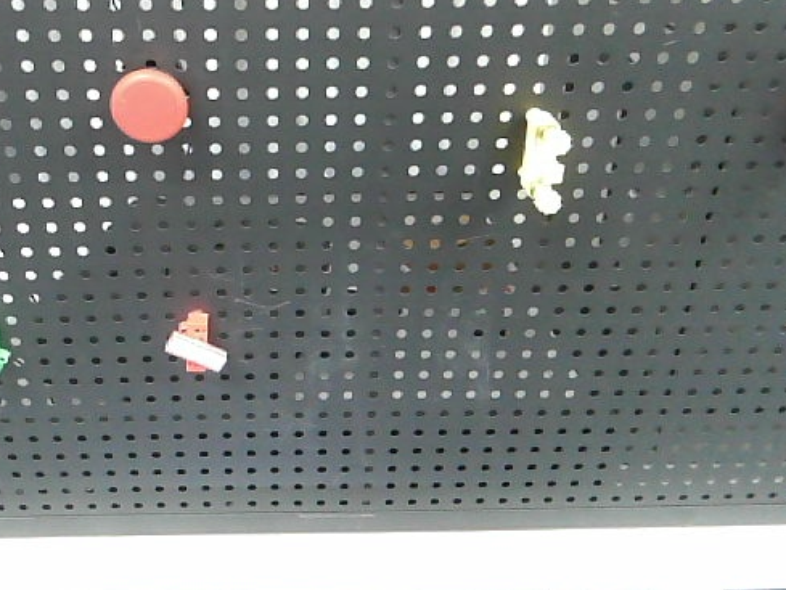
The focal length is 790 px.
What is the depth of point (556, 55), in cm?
41.7
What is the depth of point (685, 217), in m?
0.462
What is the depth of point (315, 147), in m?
0.436
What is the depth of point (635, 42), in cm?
41.6
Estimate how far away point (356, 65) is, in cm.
41.5
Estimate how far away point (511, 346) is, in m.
0.496
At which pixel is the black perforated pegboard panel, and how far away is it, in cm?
(145, 180), 44.0 cm
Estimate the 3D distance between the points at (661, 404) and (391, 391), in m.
0.179
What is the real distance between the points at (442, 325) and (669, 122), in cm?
17.3
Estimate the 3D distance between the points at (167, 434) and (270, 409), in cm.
7.1
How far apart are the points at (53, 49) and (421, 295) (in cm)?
25.2
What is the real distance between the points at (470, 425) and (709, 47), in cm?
27.1
